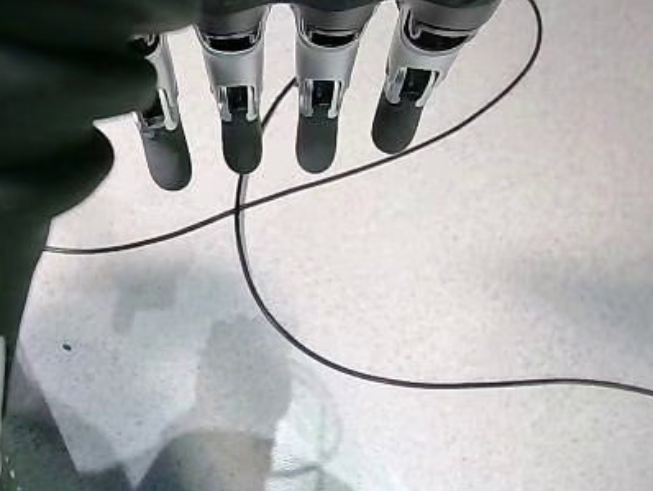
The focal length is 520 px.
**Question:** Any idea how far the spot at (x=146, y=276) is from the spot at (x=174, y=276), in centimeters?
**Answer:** 2.7 cm

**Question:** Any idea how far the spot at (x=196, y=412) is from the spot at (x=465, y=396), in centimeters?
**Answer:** 24.5 cm

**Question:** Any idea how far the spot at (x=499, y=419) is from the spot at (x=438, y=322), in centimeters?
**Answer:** 10.0 cm

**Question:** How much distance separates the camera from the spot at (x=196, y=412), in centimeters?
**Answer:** 43.7 cm

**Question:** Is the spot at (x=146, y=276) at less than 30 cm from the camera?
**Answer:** no

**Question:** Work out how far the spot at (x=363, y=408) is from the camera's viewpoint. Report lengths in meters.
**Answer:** 0.463 m

